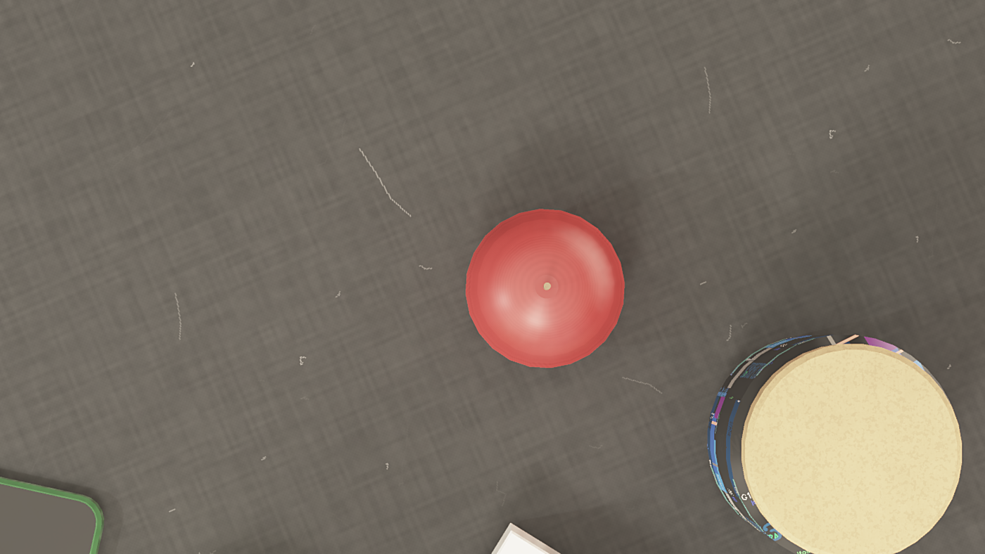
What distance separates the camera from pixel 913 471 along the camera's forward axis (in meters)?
0.772

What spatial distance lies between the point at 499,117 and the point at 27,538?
245mm

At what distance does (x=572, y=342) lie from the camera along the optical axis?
2.741ft

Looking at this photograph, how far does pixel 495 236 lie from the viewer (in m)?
0.843

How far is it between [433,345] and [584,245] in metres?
0.084

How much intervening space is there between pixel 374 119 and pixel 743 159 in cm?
14.5

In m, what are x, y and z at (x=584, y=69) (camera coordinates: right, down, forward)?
(0.036, -0.081, 0.886)

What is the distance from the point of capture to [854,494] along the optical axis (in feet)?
2.531

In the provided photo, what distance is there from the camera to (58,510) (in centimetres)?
87.2

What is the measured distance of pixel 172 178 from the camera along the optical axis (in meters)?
0.884

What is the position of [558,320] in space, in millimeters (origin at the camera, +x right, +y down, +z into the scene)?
(24, 16, 829)

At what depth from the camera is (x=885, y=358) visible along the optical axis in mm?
773

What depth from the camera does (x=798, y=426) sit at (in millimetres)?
772

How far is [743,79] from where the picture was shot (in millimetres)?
886

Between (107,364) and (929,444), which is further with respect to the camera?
(107,364)

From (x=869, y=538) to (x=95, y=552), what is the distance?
301mm

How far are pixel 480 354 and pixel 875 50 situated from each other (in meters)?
0.196

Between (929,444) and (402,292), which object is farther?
(402,292)

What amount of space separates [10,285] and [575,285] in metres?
0.226

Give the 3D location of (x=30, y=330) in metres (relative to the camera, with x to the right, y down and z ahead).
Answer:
(-0.181, 0.021, 0.883)

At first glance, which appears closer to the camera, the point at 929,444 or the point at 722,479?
the point at 929,444
